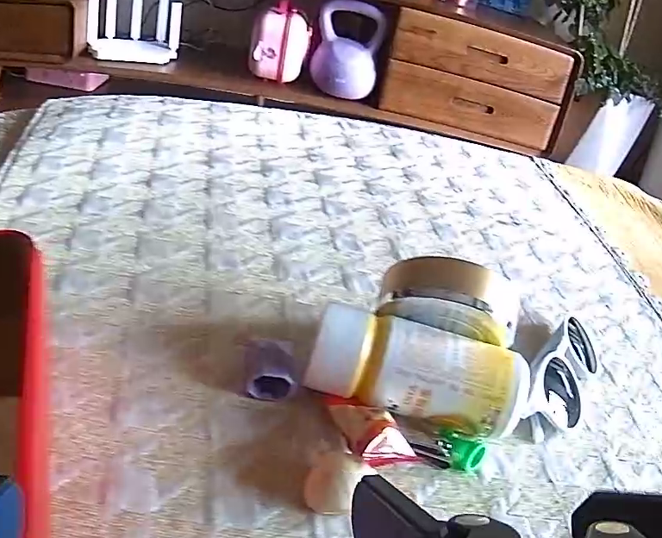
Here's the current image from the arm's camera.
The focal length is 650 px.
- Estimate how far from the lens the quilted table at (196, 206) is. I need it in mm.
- 450 millimeters, roughly.
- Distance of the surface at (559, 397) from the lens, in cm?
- Its depth is about 34.4 centimeters.
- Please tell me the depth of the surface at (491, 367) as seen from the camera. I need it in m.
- Looks like 0.301 meters.
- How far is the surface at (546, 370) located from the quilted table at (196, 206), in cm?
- My estimate is 25.9 centimeters.
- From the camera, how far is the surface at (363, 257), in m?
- 0.440 meters.
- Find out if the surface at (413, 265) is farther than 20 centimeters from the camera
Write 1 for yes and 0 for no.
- 1
